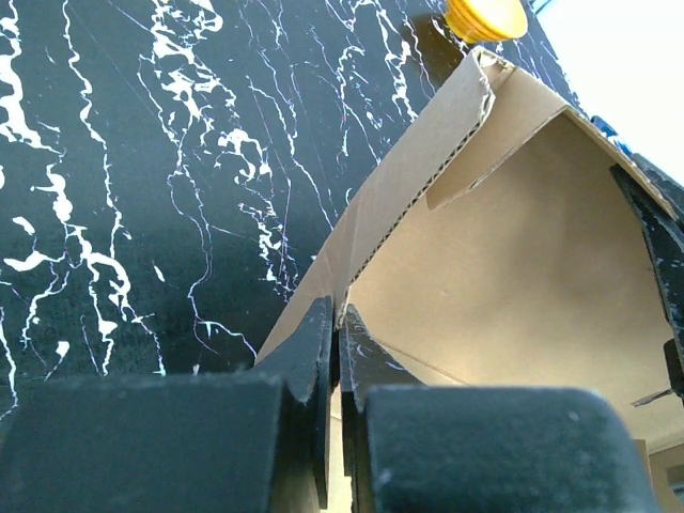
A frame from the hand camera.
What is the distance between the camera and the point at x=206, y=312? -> 0.242 metres
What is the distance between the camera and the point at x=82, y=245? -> 0.223 metres
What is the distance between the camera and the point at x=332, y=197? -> 0.321 metres
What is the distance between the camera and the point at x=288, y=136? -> 0.323 metres
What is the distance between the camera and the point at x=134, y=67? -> 0.278 metres
